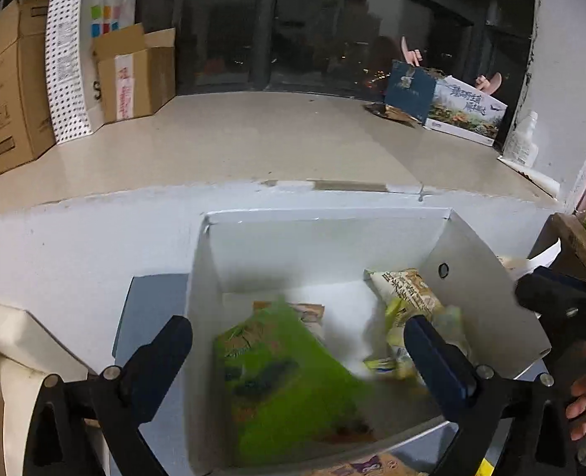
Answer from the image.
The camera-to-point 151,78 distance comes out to 16.0 inches.
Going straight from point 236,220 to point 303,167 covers 4.1 inches.
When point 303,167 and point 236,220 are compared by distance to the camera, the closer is point 236,220.
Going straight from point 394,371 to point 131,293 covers 12.9 inches.
